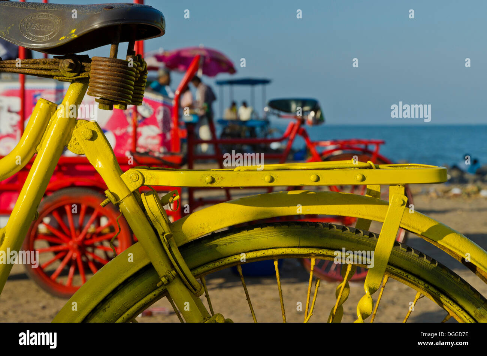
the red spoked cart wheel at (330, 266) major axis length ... 2.3 feet.
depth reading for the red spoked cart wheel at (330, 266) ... 13.3 feet.
